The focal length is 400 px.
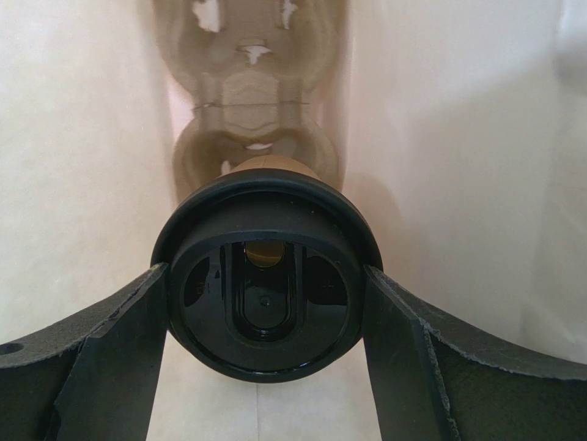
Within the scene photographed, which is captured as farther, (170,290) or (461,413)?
(170,290)

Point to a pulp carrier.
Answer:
(254,82)

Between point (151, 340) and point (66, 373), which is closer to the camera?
point (66, 373)

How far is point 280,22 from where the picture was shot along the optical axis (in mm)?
199

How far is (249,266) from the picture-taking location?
0.458 feet

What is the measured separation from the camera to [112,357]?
82 mm

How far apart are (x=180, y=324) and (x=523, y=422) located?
105mm

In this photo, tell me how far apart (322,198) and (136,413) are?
0.084m

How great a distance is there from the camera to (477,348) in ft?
0.248

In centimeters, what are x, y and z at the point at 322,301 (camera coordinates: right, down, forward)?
(1.0, 2.8, 13.7)

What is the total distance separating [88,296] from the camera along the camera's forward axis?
0.238 meters

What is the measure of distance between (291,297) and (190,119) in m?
0.135

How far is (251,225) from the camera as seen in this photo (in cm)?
12.3

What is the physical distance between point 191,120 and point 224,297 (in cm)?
12.8

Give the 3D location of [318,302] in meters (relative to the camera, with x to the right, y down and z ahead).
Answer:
(0.008, 0.028, 0.137)

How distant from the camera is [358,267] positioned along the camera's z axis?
13.2 cm

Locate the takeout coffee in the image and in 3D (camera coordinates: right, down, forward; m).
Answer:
(266, 285), at (-0.010, 0.023, 0.140)

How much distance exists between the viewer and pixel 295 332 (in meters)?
0.139

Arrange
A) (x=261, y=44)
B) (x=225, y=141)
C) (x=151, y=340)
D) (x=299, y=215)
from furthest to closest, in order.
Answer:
(x=225, y=141) → (x=261, y=44) → (x=299, y=215) → (x=151, y=340)

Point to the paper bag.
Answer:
[10,184]
